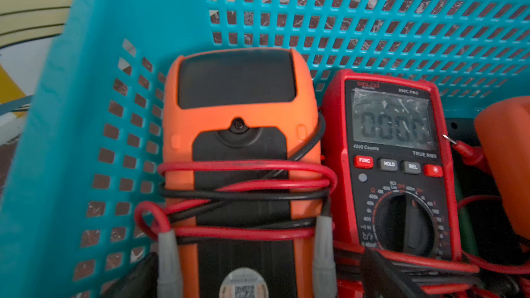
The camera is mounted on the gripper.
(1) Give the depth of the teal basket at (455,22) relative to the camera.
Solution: 13.6 centimeters
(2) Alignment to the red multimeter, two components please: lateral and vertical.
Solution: right: 8.2 centimeters / up: 2.3 centimeters
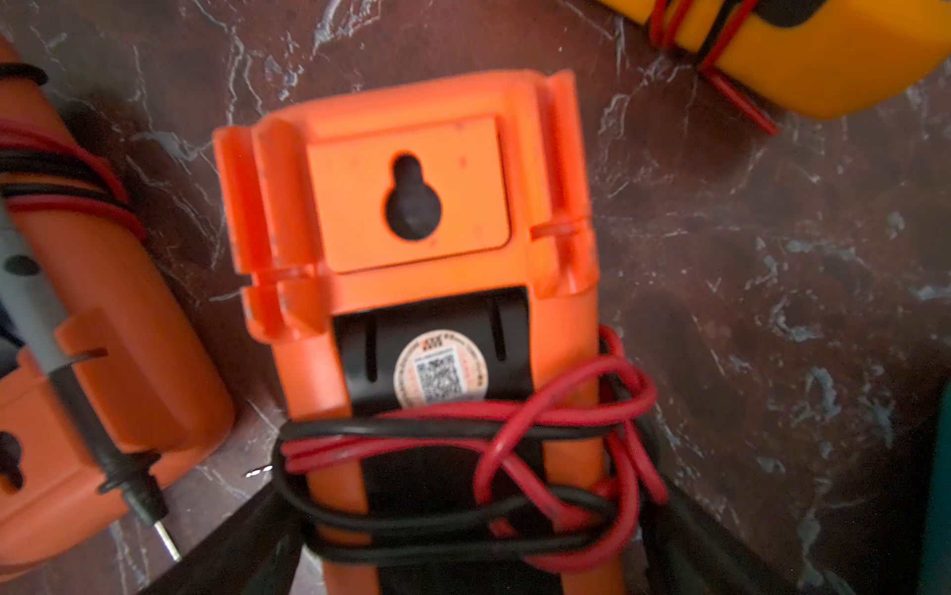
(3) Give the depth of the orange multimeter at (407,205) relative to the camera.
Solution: 7.0 centimeters
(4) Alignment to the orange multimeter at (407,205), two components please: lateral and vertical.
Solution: left: 1.3 centimeters / up: 7.2 centimeters
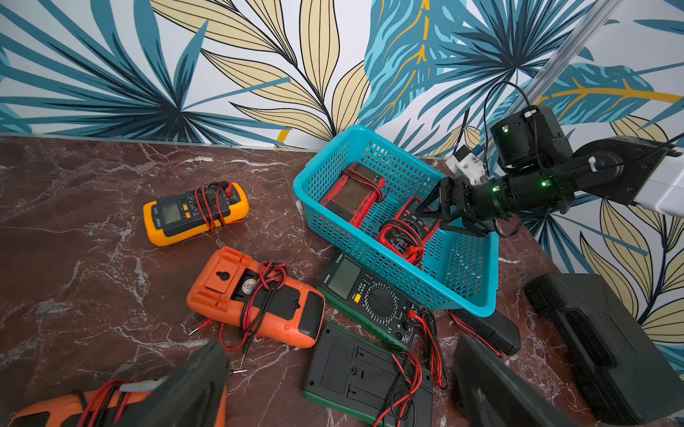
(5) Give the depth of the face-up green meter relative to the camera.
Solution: 38.8 centimeters
